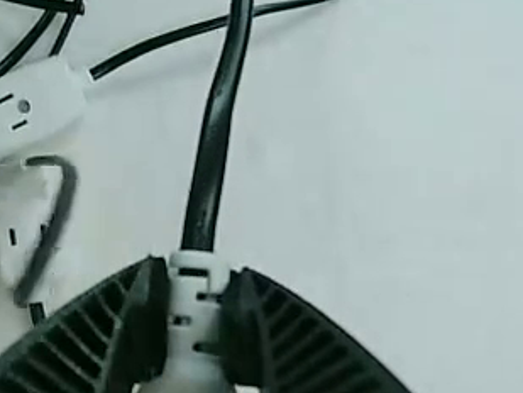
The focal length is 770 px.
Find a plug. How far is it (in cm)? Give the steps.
Pixel: (16, 112)
Edges: (12, 71), (44, 139)
Size in pixels = sqrt((44 - 12)^2 + (139 - 71)^2) = 75 px
Physical size: about 3.2 cm
Distance from the camera = focal length * physical size / size in pixels = 770 * 3.2 / 75 = 32.9 cm
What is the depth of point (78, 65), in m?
0.359
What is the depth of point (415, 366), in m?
0.324
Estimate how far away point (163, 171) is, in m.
0.344
